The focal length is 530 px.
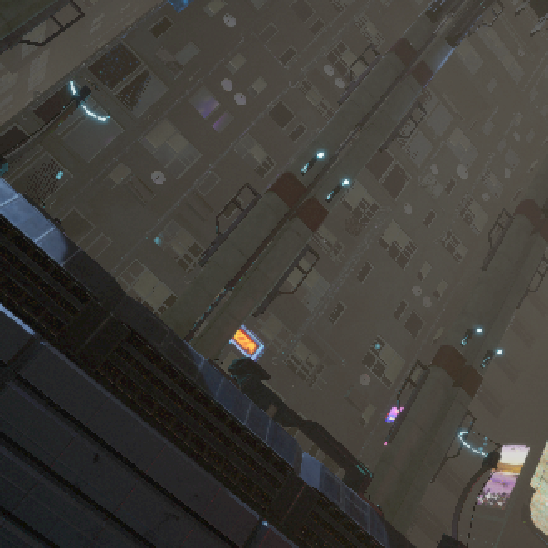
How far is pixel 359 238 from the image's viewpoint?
28783mm

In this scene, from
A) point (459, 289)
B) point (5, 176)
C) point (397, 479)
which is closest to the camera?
point (397, 479)

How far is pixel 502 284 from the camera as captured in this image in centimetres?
2305

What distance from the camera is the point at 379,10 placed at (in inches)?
1308

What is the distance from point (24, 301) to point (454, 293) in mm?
25708

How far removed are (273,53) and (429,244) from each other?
13.5 metres

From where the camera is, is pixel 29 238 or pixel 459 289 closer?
pixel 29 238

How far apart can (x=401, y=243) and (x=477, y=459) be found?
14.3 meters

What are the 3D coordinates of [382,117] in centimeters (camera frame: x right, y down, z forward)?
(424, -604, 2166)

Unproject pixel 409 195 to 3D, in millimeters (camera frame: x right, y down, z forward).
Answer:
(7724, -4370, 31264)

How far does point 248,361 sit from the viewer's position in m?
16.0

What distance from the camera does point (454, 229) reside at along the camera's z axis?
106 feet

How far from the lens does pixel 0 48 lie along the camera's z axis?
15.4 metres

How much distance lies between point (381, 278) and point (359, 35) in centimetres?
1423

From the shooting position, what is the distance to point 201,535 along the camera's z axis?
407 inches

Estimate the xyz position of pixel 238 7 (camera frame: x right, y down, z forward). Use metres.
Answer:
(-1.73, -12.42, 26.33)

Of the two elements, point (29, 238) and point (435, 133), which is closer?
point (29, 238)

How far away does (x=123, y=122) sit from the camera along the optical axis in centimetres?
2206

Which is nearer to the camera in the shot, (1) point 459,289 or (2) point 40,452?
(2) point 40,452

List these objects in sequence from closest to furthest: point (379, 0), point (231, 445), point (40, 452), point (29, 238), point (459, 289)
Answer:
point (40, 452), point (29, 238), point (231, 445), point (459, 289), point (379, 0)

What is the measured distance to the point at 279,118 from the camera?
28161mm

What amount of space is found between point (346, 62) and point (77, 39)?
58.2 ft

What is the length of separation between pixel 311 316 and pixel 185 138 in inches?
400
